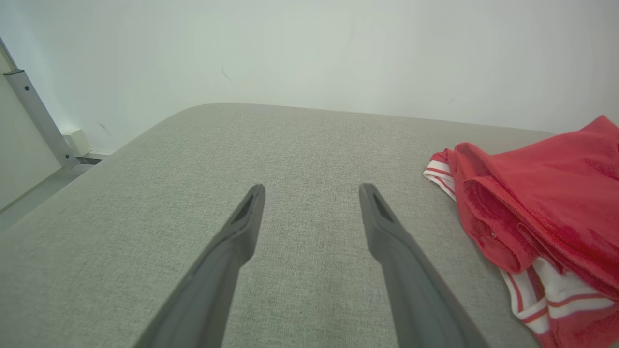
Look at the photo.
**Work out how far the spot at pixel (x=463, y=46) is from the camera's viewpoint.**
~51.4 cm.

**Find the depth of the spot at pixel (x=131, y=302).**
~16.3 cm.

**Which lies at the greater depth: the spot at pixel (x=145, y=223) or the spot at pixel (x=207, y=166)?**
The spot at pixel (x=207, y=166).

